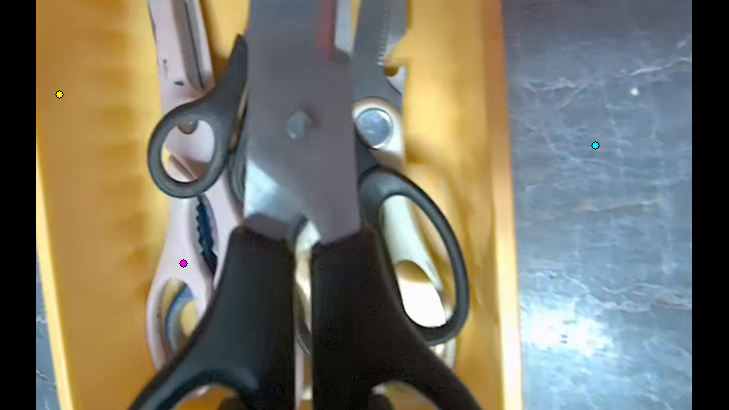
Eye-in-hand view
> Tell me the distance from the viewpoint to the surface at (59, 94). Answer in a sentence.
The range from the camera to the surface at (59, 94) is 19.4 cm.
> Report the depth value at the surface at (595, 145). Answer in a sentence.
The camera is separated from the surface at (595, 145) by 22.7 cm.
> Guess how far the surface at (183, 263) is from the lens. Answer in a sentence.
The surface at (183, 263) sits 24.0 cm from the camera.
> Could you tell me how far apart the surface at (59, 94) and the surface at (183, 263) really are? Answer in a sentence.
A string stretched from the surface at (59, 94) to the surface at (183, 263) would measure 8.5 cm.
